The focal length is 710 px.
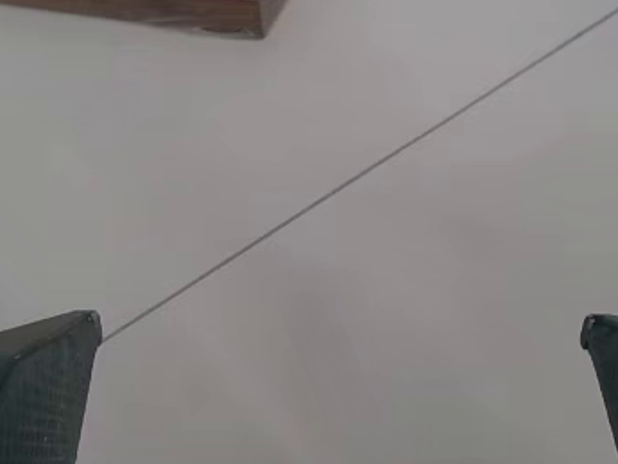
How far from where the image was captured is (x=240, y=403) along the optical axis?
17.3cm

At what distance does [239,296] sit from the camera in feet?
0.658

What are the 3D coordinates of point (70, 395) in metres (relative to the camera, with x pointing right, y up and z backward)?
(-0.030, -0.021, -0.088)

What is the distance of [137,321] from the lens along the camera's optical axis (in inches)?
7.72

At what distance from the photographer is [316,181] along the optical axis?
231 mm

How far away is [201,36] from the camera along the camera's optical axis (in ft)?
0.959

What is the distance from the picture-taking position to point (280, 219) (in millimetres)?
220

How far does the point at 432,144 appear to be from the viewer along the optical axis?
237mm

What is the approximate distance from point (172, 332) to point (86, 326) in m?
0.097

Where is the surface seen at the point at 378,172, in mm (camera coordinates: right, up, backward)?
(22, 19, -230)

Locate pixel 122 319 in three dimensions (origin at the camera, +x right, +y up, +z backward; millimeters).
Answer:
(-53, -25, -197)

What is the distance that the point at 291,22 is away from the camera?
296 millimetres

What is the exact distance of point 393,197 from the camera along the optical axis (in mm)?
223
